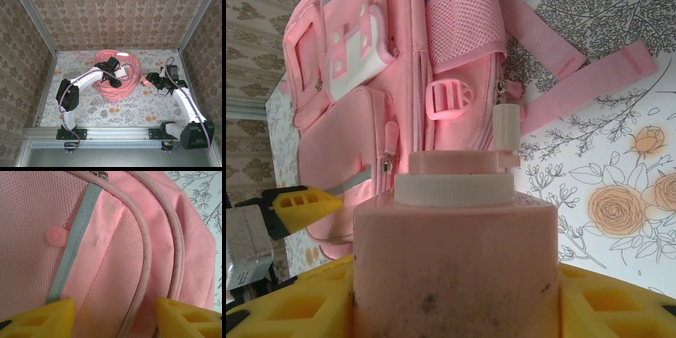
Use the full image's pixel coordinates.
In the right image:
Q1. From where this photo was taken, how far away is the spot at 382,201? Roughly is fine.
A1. 81 mm

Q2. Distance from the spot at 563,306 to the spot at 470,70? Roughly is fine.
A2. 211 mm

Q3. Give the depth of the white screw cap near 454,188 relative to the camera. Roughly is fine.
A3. 72 mm

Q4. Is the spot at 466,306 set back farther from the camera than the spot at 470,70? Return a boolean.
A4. false

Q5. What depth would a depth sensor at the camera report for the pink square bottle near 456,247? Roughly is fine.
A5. 68 mm

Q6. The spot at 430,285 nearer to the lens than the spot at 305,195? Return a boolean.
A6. true

